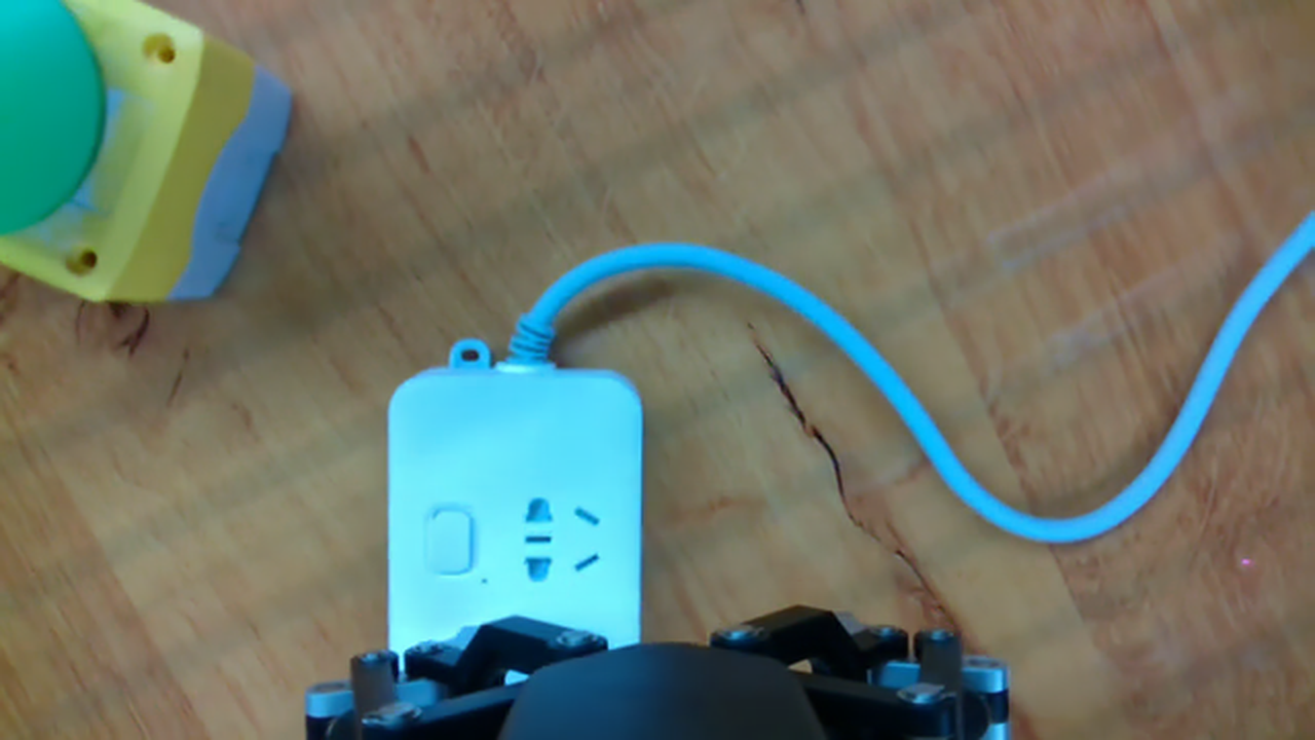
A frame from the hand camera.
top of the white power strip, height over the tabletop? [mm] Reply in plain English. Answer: Measured up from the tabletop, the highest point of the white power strip is at 30 mm.
